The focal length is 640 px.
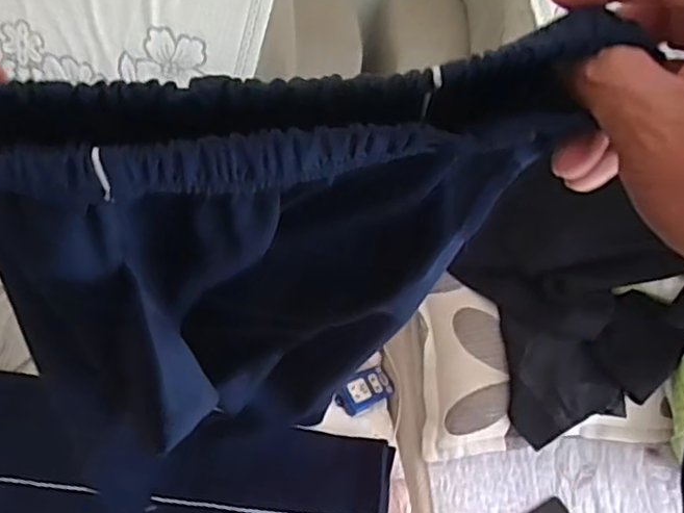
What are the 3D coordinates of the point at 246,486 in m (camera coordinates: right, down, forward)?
(-0.147, 0.349, 0.952)

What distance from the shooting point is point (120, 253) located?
27.3cm

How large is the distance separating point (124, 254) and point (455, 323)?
83.4 cm

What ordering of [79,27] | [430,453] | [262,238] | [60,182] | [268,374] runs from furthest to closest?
[430,453]
[79,27]
[268,374]
[262,238]
[60,182]

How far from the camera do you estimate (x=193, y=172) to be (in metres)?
0.241

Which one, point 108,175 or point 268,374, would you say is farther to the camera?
point 268,374

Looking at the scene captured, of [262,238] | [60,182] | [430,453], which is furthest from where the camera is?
[430,453]

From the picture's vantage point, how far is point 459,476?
103.7 cm

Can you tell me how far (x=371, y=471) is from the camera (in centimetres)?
97.5

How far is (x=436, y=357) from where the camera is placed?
1.045 metres

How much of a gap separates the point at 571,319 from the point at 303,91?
0.872 metres

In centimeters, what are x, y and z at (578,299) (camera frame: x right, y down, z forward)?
(35.4, 6.6, 101.0)

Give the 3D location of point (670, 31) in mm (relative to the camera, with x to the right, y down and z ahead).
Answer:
(121, -83, 253)

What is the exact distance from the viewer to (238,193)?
25.6 centimetres

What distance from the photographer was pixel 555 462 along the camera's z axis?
3.494ft

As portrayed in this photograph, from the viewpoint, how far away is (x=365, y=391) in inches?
42.12

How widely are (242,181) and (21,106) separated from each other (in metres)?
0.084

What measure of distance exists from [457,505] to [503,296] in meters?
0.336

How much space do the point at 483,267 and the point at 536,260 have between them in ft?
0.260

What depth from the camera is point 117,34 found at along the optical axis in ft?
2.761

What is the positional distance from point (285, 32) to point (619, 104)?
0.768 meters

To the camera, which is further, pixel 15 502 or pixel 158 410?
pixel 15 502

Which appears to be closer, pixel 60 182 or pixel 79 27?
pixel 60 182
